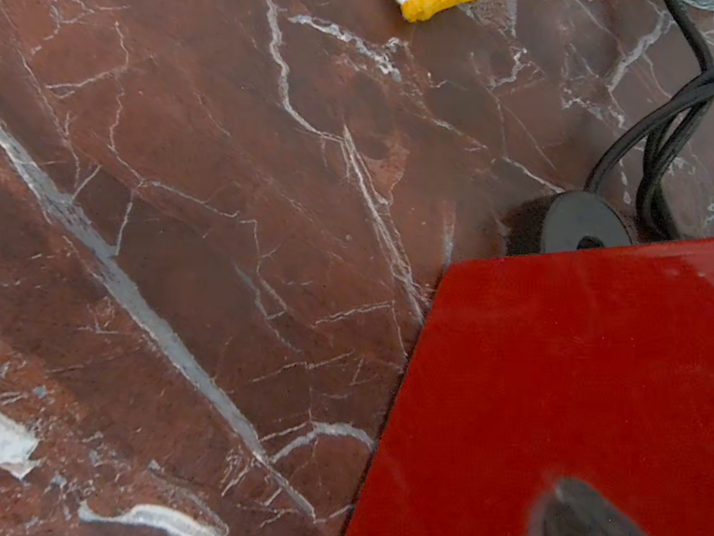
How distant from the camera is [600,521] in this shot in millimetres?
92

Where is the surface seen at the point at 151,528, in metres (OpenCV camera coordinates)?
(-0.063, 0.074, 0.175)

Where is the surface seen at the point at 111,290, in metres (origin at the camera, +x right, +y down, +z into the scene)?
(-0.079, 0.007, 0.173)

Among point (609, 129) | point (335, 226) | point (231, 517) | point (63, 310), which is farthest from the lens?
point (609, 129)

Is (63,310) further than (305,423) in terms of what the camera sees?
No

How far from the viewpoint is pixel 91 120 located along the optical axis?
17.4cm

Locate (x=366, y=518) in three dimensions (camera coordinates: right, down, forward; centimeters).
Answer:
(0.1, 7.7, 20.5)

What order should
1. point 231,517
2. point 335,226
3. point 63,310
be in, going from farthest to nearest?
point 335,226
point 231,517
point 63,310

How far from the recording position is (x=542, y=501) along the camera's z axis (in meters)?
0.164

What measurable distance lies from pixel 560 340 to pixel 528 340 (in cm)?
1.1

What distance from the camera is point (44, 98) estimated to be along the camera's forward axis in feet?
0.545

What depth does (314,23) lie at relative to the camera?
22.5 centimetres

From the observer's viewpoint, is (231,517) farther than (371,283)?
No

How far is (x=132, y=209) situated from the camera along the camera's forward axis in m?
0.179

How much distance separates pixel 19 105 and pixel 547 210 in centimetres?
21.2

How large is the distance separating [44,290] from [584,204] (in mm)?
224

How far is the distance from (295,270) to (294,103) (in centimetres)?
6.1

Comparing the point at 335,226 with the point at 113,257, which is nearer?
the point at 113,257

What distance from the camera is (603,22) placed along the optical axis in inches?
12.93

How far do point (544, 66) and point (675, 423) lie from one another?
196 millimetres

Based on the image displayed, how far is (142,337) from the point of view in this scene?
177 millimetres

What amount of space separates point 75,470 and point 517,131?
229 millimetres

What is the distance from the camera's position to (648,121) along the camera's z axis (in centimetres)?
28.4
